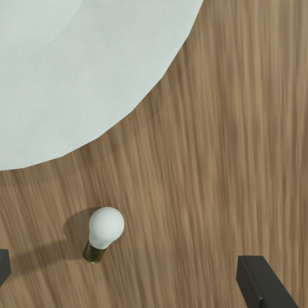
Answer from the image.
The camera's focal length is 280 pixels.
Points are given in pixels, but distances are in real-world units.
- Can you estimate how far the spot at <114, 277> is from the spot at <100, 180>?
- The estimated distance from the spot at <114, 277> to the spot at <100, 180> is 7.0 centimeters.
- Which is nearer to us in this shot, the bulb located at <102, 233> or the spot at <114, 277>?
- Of the bulb located at <102, 233> and the spot at <114, 277>, the shallower in depth is the bulb located at <102, 233>.
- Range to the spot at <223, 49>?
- The camera sees the spot at <223, 49> at a depth of 14.0 centimeters.
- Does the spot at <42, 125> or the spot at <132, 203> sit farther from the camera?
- Measured from the camera, the farther of the spot at <42, 125> and the spot at <132, 203> is the spot at <132, 203>.
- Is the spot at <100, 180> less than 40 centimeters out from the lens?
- Yes.
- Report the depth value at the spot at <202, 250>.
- Seen from the camera, the spot at <202, 250> lies at a depth of 17.7 centimeters.
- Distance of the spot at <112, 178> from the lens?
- The camera is separated from the spot at <112, 178> by 16.3 centimeters.
